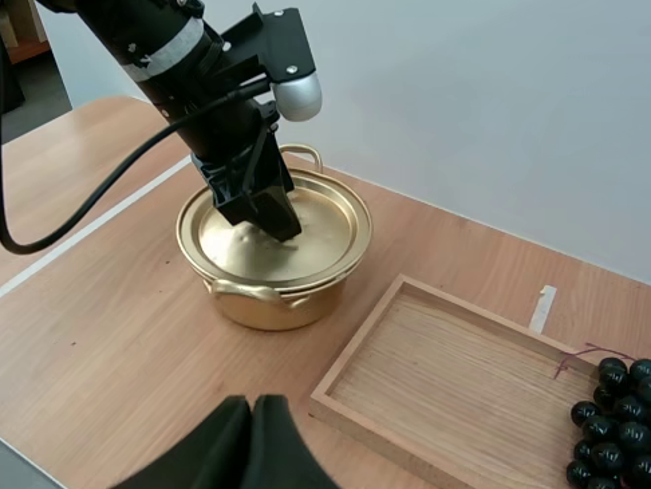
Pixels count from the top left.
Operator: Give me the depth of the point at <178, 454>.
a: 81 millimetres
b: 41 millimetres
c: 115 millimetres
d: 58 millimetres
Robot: a
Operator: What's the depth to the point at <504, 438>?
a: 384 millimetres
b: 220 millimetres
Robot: a
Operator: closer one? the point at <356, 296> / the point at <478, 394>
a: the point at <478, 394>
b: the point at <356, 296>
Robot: a
